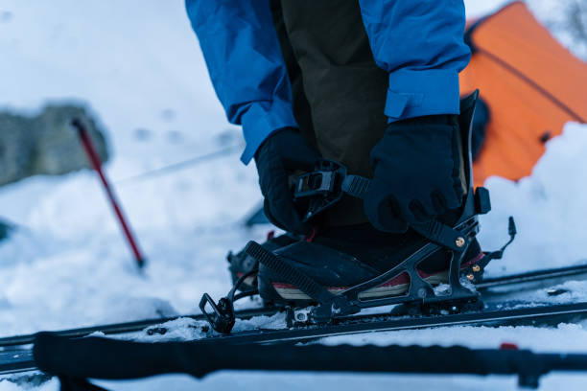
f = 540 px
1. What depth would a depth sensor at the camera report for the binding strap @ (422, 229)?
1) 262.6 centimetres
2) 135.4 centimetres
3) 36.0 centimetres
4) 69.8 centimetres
4)
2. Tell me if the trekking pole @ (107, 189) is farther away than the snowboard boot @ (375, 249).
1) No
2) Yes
2)
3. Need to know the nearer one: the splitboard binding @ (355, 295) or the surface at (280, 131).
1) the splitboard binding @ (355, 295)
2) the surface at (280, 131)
1)
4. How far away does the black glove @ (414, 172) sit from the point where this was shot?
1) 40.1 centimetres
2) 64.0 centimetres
2)
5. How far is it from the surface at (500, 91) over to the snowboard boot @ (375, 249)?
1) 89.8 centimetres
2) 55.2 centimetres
1)
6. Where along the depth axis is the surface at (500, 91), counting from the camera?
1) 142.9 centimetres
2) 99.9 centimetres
1)
